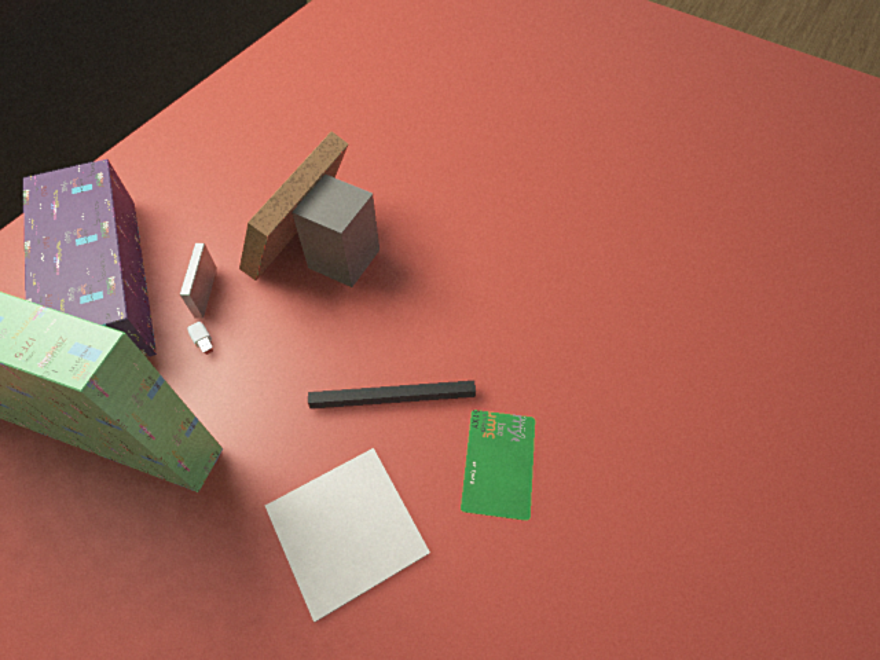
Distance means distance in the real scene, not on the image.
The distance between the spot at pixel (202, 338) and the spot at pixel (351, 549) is 22.8cm.
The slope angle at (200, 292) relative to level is 90°.
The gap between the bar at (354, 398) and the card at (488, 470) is 1.2cm.
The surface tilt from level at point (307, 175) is 25°.
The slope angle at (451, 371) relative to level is 0°.
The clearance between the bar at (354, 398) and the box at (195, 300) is 13.3cm.
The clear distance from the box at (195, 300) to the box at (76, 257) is 3.7cm.
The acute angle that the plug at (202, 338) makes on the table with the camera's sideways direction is 56°.
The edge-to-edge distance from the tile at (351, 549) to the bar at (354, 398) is 4.0cm.
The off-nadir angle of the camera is 31°.
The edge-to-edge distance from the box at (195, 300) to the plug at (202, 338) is 0.9cm.
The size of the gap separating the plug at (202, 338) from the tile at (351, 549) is 15.0cm.
